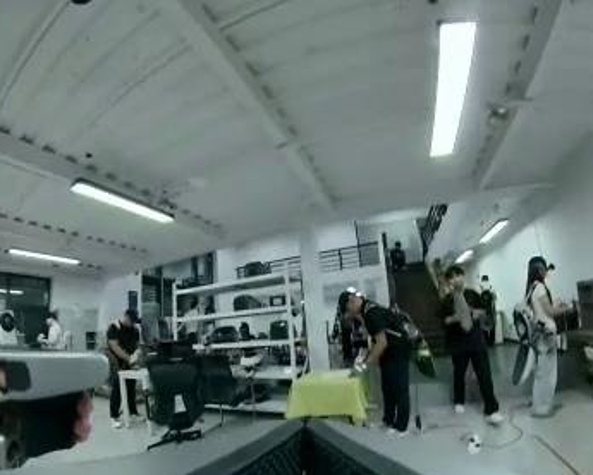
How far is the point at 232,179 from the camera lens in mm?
3394

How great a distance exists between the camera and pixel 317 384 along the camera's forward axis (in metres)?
2.265

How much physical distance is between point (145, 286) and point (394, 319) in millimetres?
5690

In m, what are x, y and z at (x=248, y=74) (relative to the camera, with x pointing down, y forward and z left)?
(-1.248, 1.905, 0.364)

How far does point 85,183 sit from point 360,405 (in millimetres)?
3441

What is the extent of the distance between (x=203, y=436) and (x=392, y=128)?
4.129 meters

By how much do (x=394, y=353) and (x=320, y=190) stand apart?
2235 mm

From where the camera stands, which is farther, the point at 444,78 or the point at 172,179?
the point at 172,179

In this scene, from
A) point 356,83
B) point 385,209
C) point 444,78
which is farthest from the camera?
point 385,209

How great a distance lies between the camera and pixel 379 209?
3.914 meters

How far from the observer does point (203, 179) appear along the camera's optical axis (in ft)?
9.268

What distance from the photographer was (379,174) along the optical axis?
11.447 feet

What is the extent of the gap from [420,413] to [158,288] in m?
5.974

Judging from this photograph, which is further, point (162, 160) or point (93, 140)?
point (162, 160)

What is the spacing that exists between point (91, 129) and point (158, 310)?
4639 mm

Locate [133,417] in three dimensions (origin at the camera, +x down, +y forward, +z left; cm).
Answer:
(268.6, 309.5, 265.2)

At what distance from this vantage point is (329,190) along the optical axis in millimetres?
3853

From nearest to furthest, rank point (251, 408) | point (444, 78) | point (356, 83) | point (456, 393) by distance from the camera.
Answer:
1. point (444, 78)
2. point (356, 83)
3. point (456, 393)
4. point (251, 408)

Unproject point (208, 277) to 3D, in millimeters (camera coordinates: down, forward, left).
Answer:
(880, 5778, 2015)

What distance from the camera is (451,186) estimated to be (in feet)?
11.683

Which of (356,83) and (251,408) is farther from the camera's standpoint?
(251,408)

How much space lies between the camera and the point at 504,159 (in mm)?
2932

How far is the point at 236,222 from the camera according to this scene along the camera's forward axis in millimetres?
4663
